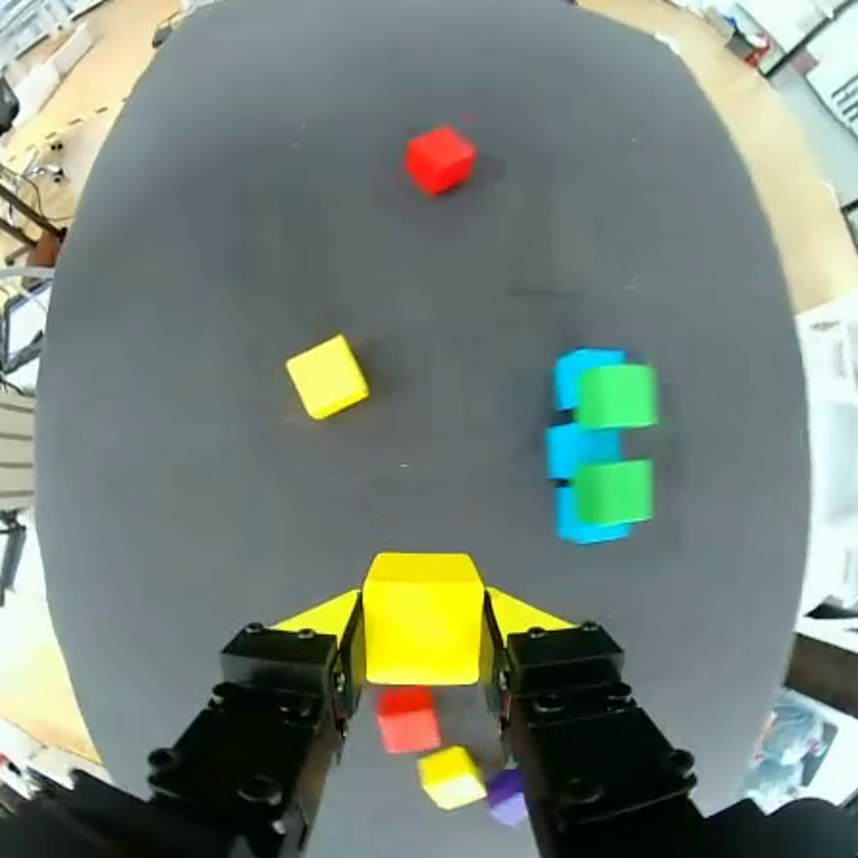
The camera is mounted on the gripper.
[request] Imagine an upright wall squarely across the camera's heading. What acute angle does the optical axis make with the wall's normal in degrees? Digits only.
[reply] 82
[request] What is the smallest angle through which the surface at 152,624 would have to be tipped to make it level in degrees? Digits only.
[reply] 0
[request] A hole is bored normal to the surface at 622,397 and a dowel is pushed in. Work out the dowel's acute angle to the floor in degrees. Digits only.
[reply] 88
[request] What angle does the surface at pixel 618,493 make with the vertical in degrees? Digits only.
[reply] 89
